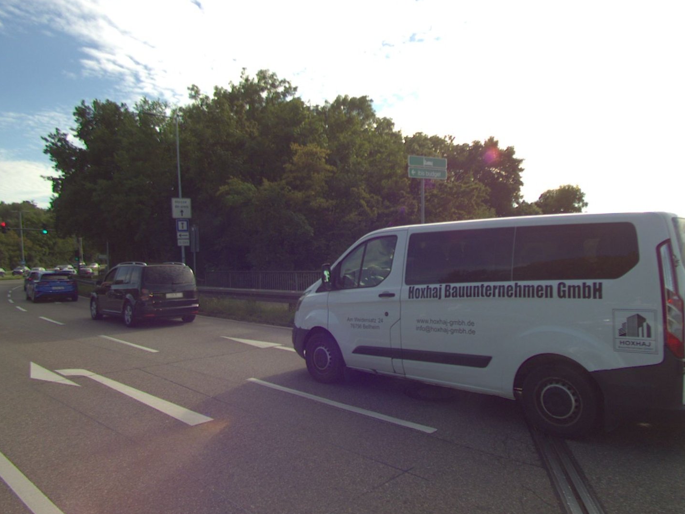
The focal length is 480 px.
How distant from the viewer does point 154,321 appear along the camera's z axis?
37.6 ft

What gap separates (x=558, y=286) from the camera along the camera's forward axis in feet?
13.3

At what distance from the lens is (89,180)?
31.5m

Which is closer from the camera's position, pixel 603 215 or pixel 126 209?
pixel 603 215

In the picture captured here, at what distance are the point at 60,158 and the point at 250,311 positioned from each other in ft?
95.5

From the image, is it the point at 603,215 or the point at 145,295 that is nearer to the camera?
the point at 603,215

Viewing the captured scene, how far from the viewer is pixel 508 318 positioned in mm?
4360

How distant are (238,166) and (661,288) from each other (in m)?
20.3

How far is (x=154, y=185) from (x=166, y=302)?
1865 centimetres

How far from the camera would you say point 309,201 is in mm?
19942

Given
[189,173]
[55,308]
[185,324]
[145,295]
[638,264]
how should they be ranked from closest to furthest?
1. [638,264]
2. [145,295]
3. [185,324]
4. [55,308]
5. [189,173]

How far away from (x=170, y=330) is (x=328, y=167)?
463 inches

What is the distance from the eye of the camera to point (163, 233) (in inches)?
1108

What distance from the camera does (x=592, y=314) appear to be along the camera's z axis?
3889 millimetres

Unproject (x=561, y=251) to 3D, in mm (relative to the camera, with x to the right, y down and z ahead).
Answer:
(1883, -41, 4112)

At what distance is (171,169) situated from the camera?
87.2 feet

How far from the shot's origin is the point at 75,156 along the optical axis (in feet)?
120

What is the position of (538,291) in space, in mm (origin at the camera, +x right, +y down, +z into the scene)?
(1711, 294, 4171)

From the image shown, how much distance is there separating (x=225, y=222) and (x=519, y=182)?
3683 cm

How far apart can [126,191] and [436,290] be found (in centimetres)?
2449

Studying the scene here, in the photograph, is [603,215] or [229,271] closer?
[603,215]

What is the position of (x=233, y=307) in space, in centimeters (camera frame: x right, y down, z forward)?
(-331, 148, 1455)

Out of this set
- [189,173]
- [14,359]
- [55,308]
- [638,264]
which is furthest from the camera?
[189,173]
